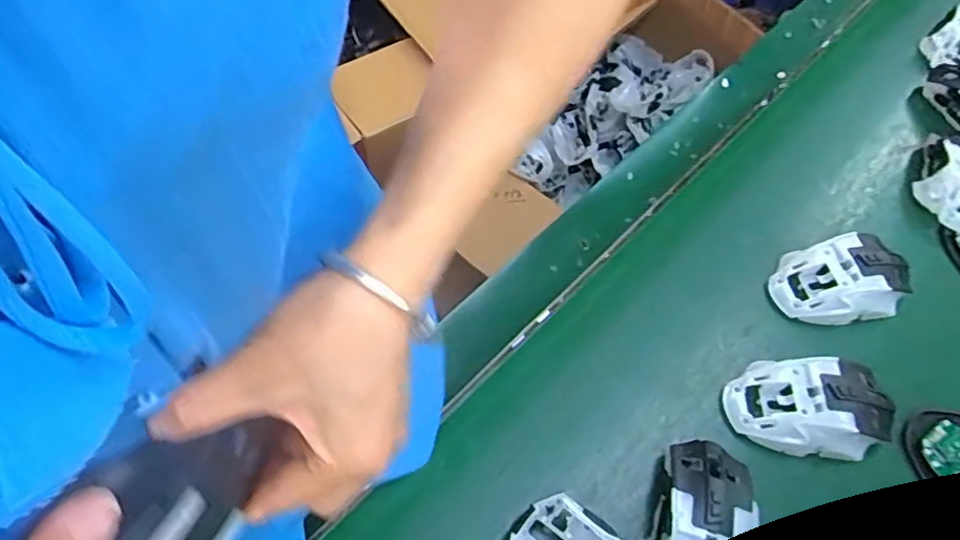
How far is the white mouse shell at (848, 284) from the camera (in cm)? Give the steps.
Edge pixels: (767, 292), (908, 267)
Physical span ≈ 11.3 cm
Span in pixels = √((908 - 767)² + (292 - 267)²) = 143 px
Focal length ≈ 640 px
Distance from the camera = focal length · physical span / span in pixels = 640 · 11.3 / 143 = 50.6 cm
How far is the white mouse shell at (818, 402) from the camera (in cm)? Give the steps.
Edge pixels: (721, 398), (894, 414)
Physical span ≈ 12.2 cm
Span in pixels = √((894 - 721)² + (414 - 398)²) = 174 px
Distance from the camera = focal length · physical span / span in pixels = 640 · 12.2 / 174 = 44.9 cm
